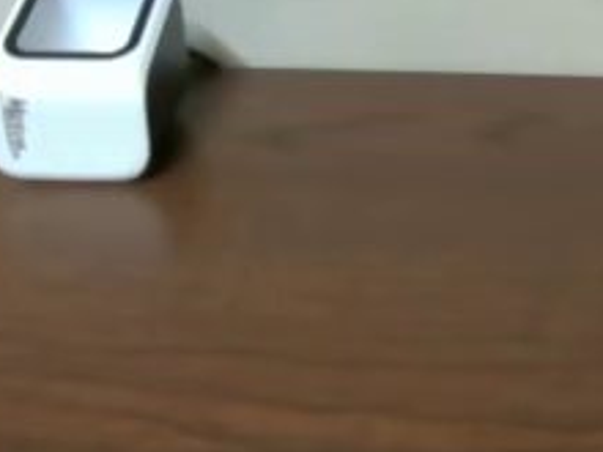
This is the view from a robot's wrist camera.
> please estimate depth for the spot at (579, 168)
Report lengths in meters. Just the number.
0.485
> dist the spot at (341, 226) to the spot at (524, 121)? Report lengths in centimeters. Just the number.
15.6
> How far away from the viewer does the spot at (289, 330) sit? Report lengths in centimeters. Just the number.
38.9
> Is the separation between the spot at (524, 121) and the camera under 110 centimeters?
yes
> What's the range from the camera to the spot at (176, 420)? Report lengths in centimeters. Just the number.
34.9
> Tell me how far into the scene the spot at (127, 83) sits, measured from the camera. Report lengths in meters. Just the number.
0.477
